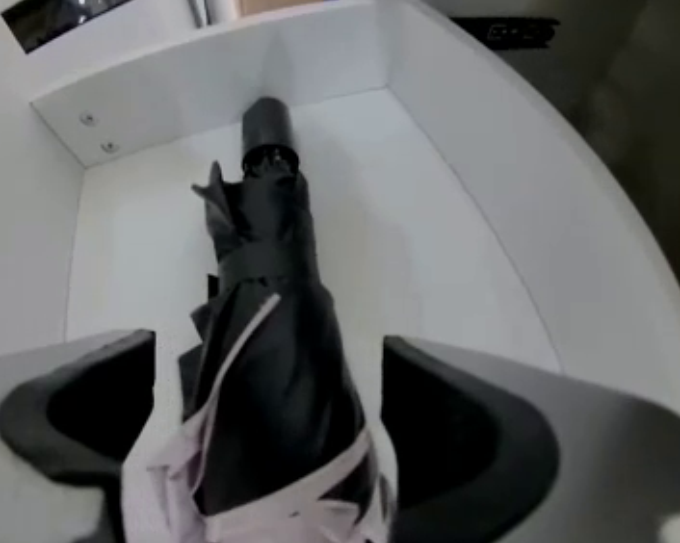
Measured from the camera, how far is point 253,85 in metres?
0.18

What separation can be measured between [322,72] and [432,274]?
0.553 feet

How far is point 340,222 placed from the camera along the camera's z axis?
0.628 feet

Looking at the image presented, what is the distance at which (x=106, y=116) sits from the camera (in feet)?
0.49

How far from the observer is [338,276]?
182 mm

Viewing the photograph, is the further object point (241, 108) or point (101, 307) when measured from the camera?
point (241, 108)

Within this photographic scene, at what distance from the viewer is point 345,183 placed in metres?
0.20

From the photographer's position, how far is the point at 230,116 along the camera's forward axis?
196mm

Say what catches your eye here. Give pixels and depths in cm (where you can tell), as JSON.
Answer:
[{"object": "white drawer", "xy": [455, 195], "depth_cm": 20.6}, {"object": "folded black umbrella", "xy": [270, 337]}]

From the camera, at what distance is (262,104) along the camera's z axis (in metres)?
0.18

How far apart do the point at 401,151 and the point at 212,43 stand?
0.523 feet

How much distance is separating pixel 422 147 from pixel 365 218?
80 millimetres

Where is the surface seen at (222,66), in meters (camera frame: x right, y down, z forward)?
(-0.077, -0.140, 0.156)

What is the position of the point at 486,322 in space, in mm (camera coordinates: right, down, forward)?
(89, 33, 183)

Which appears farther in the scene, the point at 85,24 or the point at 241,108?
the point at 85,24

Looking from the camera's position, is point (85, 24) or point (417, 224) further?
point (85, 24)

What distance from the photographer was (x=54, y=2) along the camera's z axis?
0.633 ft

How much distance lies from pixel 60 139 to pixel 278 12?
0.660 ft
